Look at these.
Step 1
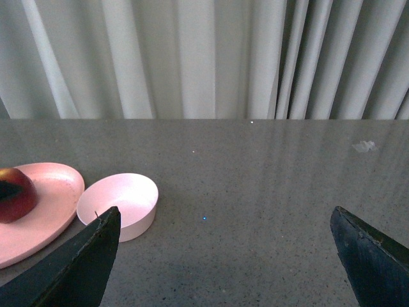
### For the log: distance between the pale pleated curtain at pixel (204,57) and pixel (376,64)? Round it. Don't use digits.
forty-one centimetres

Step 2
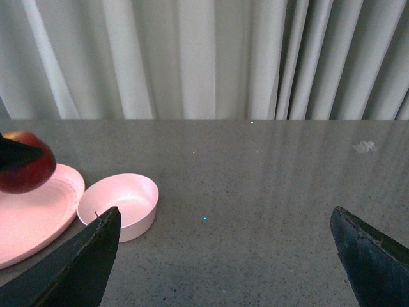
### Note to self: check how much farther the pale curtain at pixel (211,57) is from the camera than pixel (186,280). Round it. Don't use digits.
twenty-nine centimetres

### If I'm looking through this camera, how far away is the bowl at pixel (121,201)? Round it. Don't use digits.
forty-three centimetres

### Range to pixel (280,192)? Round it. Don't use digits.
forty-six centimetres

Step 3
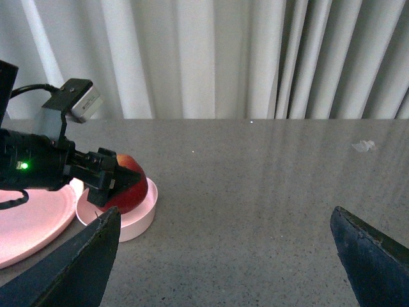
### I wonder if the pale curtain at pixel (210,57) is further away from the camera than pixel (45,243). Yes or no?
yes

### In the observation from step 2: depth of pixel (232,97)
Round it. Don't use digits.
sixty-nine centimetres

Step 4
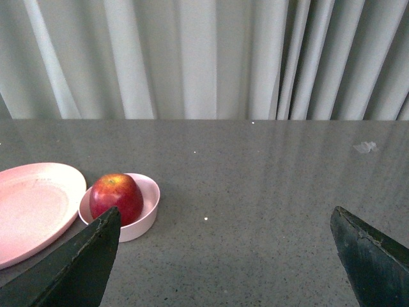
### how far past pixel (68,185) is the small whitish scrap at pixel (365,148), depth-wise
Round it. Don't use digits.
twelve centimetres

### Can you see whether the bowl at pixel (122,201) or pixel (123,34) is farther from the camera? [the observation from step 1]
pixel (123,34)

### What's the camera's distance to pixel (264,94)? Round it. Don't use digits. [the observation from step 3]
sixty-six centimetres

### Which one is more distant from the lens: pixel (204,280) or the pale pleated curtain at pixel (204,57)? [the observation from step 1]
the pale pleated curtain at pixel (204,57)

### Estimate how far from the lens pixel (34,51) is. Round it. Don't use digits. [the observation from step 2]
sixty-three centimetres

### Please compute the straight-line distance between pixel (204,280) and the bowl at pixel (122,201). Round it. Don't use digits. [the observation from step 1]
twenty centimetres

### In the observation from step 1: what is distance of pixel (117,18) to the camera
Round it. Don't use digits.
fifty-seven centimetres

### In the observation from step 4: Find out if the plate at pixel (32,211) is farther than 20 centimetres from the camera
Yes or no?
yes

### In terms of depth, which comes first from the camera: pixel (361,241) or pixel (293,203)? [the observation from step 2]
pixel (361,241)

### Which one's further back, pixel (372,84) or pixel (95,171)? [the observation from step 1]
pixel (372,84)

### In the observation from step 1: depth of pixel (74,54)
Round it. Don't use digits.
sixty-two centimetres

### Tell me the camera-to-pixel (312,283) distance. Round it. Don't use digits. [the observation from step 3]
thirty-one centimetres

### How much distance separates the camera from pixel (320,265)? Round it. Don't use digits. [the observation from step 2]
thirty-four centimetres

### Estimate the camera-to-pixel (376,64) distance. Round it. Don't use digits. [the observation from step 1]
sixty centimetres

